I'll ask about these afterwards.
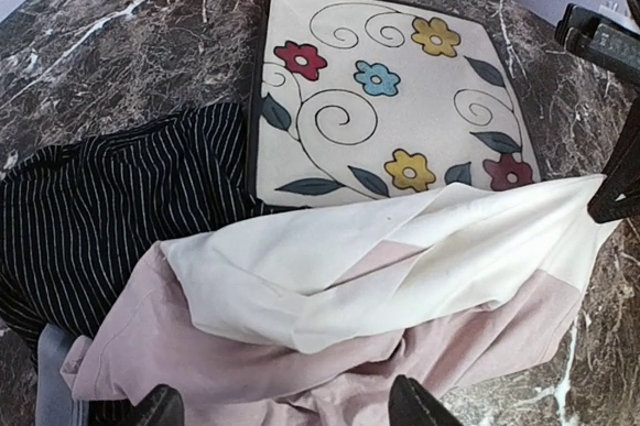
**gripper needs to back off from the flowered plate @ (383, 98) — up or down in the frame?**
Down

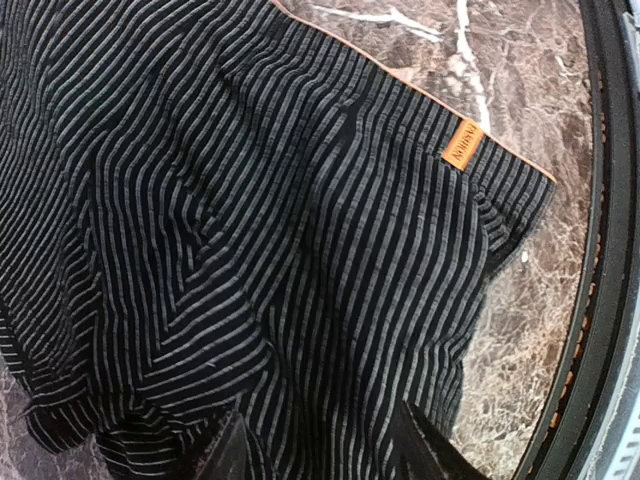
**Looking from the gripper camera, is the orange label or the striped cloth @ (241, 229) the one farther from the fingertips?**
The orange label

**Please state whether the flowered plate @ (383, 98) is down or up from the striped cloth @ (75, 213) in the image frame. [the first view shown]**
Up

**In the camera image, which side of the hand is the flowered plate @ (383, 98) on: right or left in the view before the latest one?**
Right

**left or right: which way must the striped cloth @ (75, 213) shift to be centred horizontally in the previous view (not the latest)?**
Right

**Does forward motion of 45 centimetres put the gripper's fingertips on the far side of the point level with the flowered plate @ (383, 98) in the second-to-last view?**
Yes

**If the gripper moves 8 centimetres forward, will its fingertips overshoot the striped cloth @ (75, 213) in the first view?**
No

